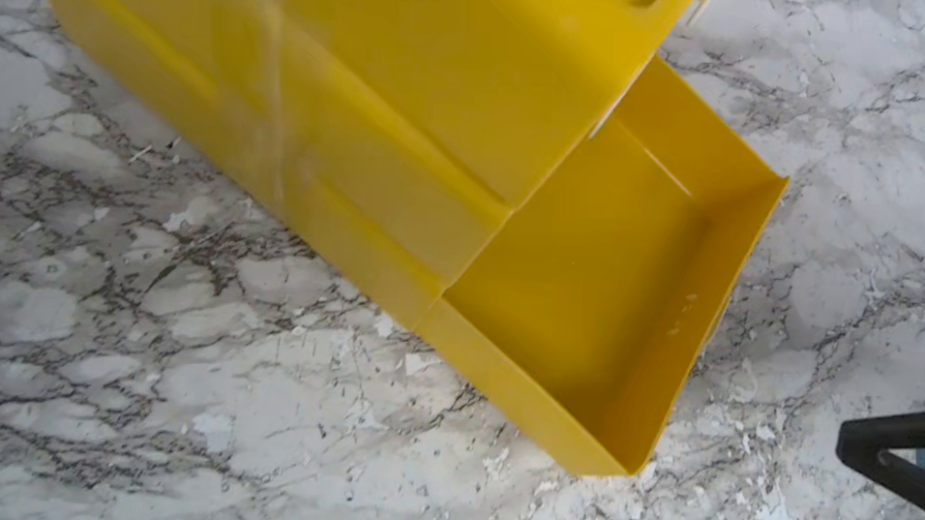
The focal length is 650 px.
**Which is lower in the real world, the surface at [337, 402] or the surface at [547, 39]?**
the surface at [337, 402]

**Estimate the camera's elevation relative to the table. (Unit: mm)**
about 320 mm

